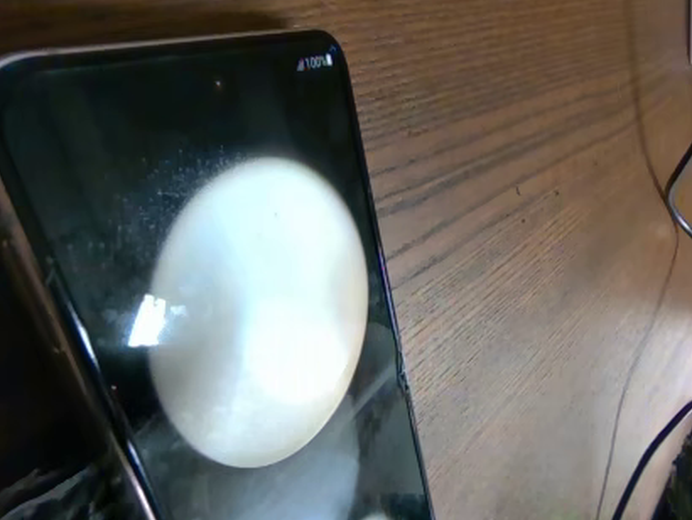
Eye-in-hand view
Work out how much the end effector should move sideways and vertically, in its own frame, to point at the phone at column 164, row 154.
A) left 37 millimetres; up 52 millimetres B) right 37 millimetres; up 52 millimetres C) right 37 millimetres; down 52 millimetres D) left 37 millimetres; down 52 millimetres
A)
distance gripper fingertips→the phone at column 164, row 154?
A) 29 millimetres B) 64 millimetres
B)
